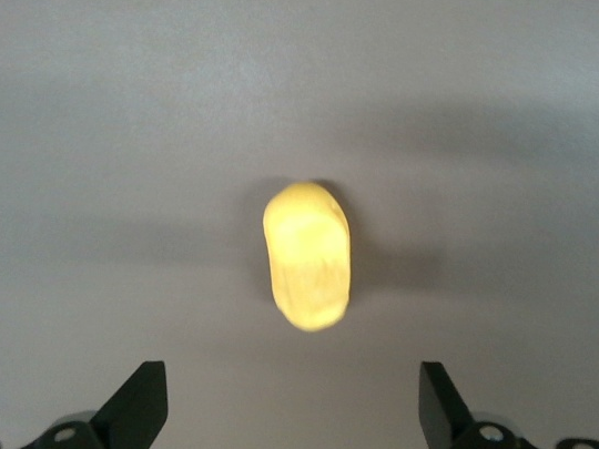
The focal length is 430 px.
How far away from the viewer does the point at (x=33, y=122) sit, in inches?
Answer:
11.7 in
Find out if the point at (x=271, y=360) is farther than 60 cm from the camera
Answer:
no
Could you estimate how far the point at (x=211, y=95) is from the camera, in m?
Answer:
0.275 m
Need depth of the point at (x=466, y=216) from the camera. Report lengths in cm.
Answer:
27.4 cm
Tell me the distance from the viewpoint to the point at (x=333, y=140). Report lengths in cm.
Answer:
27.3 cm
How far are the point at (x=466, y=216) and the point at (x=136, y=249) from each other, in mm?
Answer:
228 mm
